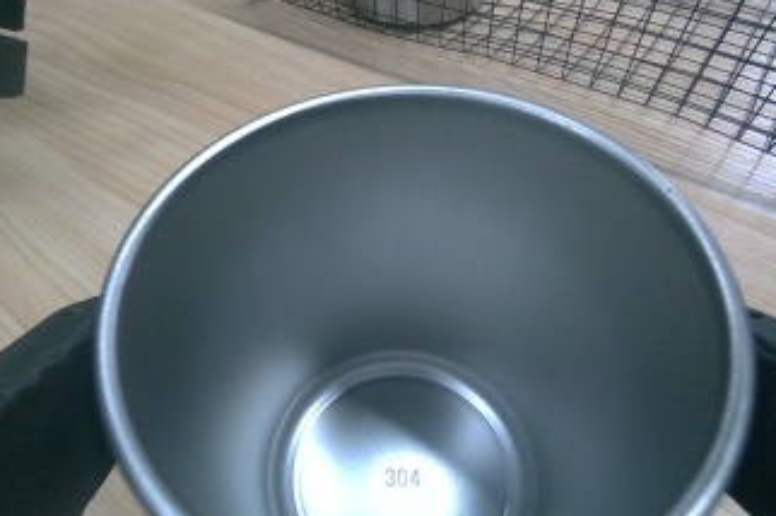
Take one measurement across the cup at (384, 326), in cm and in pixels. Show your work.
Physical span ≈ 8.1 cm
Opposite edges: (97, 326), (745, 326)
Span in the image = 745 - 97 = 648 px
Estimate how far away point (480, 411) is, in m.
0.108
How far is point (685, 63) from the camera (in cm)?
26.1
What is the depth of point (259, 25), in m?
0.316
